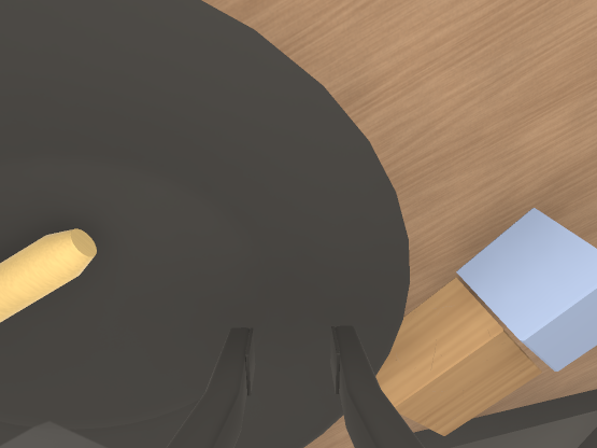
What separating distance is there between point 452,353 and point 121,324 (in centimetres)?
12.2

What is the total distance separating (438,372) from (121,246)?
122mm

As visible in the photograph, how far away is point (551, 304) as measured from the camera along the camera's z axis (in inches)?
5.02

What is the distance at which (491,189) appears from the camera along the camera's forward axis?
140 mm

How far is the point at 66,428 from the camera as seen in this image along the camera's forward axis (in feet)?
0.475

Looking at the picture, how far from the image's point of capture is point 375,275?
0.121m

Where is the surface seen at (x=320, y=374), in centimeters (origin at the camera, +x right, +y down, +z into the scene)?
(0.9, 6.0, 14.9)

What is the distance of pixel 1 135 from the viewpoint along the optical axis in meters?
0.084

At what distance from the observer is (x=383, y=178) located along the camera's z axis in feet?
0.321

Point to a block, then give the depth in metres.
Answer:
(452, 362), 0.142 metres

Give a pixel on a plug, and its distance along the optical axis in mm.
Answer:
(23, 279), 93 mm

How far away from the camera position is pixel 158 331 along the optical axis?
13.0 cm

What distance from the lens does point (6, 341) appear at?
11.7 centimetres

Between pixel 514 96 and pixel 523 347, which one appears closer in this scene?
pixel 514 96

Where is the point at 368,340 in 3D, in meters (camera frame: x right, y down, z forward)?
(0.026, 0.043, 0.138)

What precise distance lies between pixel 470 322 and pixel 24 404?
0.169 meters

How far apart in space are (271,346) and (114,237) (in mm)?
73

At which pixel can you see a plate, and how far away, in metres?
[173, 221], 0.109 metres
